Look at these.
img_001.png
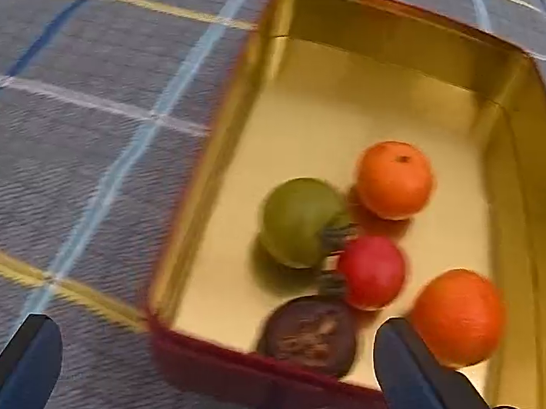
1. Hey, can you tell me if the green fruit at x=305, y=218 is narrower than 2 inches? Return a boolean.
True
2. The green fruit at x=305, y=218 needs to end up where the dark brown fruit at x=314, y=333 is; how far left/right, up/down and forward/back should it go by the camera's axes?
0.0 inches right, 1.6 inches down, 0.8 inches back.
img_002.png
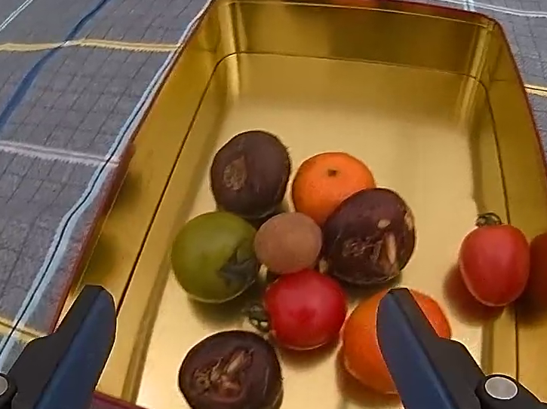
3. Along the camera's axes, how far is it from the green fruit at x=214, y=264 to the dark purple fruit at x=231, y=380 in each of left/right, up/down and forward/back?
0.3 inches right, 1.5 inches down, 0.9 inches back.
